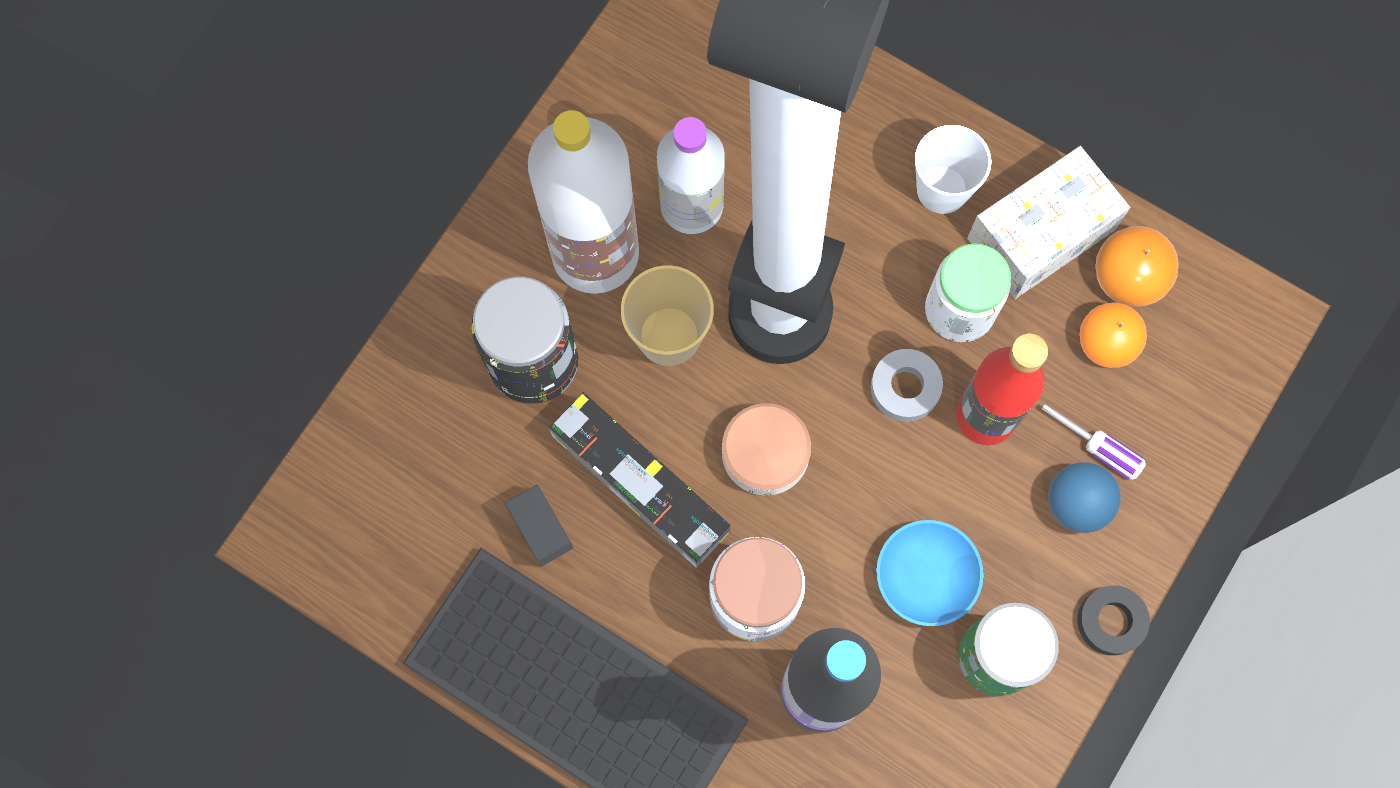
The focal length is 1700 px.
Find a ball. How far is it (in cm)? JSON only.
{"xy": [1084, 497], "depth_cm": 157.4}
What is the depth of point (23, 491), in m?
2.564
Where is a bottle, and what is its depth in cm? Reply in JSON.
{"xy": [830, 680], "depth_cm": 134.3}
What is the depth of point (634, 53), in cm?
175.9
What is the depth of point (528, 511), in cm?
160.4
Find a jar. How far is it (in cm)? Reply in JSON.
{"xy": [756, 588], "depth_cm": 152.1}
